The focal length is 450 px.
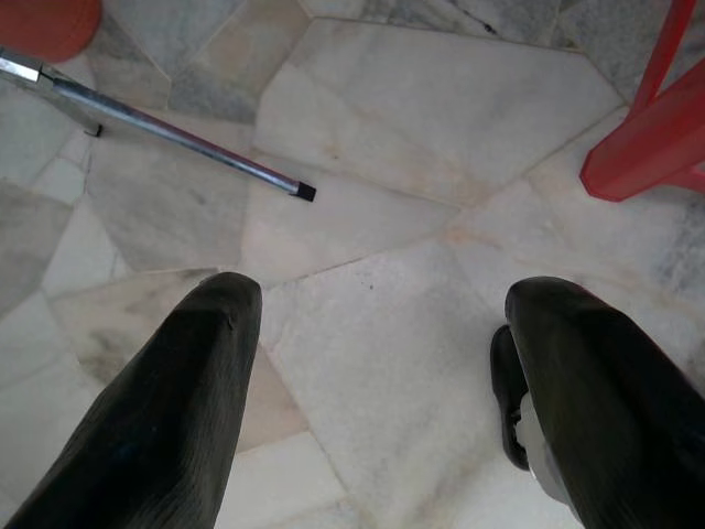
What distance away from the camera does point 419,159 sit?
2.209ft

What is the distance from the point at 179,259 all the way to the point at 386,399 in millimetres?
401

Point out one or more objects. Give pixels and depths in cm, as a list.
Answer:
- metal rod (165, 128): 53.4 cm

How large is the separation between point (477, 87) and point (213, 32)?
1.464ft

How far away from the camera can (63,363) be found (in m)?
0.783

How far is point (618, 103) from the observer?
0.628m

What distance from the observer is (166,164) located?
0.753 meters

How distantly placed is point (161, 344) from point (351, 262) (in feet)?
2.026

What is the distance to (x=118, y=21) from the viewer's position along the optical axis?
794mm

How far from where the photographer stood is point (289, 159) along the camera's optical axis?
2.327ft

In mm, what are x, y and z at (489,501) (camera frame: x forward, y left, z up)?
(625, -186, -328)

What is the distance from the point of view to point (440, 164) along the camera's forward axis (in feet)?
2.190

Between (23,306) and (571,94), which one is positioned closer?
(571,94)

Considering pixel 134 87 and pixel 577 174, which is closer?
pixel 577 174

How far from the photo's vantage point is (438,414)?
64.6 centimetres

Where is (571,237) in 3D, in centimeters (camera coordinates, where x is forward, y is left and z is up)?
(63.2, -30.3, 4.0)

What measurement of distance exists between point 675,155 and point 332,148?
1.449 feet
